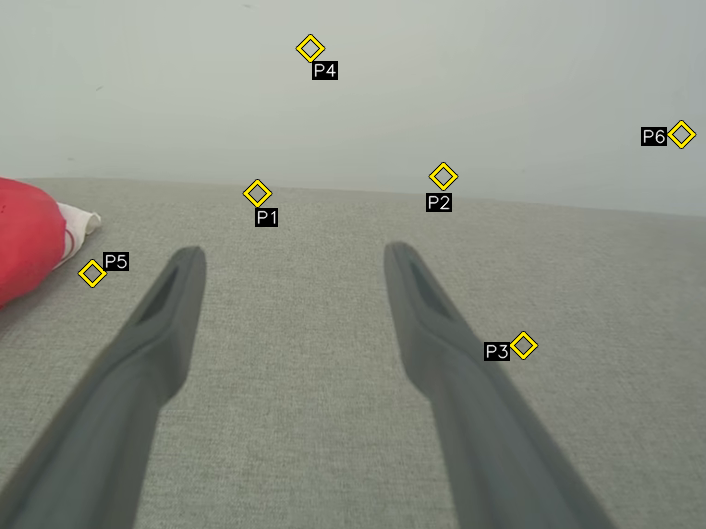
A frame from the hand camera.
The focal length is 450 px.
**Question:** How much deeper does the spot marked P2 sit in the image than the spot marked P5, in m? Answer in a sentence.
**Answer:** The difference in camera distance, the spot marked P2 minus the spot marked P5, is 0.384 m.

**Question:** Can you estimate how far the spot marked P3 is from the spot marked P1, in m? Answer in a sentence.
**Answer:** The 3D distance between the spot marked P1 and the spot marked P3 comes to 0.291 m.

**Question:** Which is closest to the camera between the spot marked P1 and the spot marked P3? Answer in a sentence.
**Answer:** The spot marked P1 and the spot marked P3 differ in depth, and the closer of them is the spot marked P3.

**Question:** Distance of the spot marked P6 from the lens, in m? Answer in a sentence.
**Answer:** The spot marked P6 sits 0.677 m from the camera.

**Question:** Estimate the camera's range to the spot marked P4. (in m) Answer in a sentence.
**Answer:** Relative to the camera, the spot marked P4 sits at a depth of 0.576 m.

